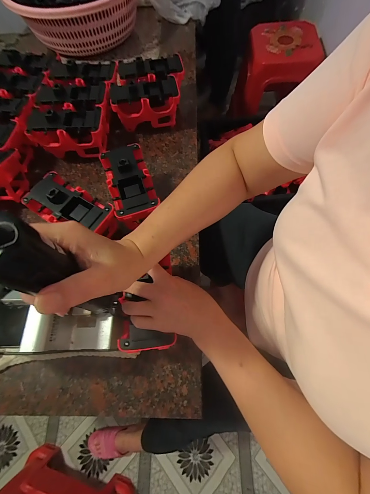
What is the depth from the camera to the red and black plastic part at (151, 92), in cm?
53.8
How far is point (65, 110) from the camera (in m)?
0.483
